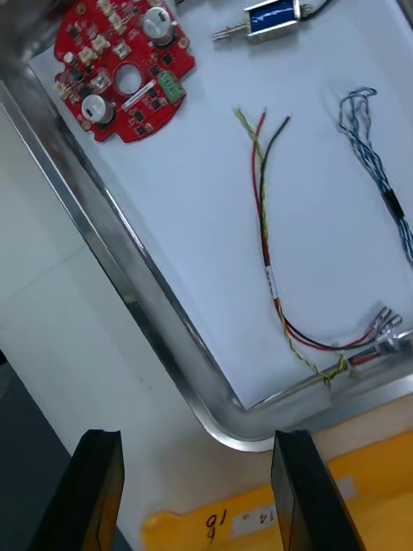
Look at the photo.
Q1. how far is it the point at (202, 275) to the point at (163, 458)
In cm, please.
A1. approx 16.0 cm

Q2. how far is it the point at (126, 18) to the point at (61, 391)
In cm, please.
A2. approx 28.1 cm

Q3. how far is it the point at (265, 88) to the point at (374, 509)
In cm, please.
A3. approx 25.7 cm

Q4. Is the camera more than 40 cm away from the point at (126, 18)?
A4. No.

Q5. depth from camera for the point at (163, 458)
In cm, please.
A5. Roughly 28.2 cm from the viewpoint.

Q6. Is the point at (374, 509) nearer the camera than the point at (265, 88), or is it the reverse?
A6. The point at (374, 509) is nearer the lens.

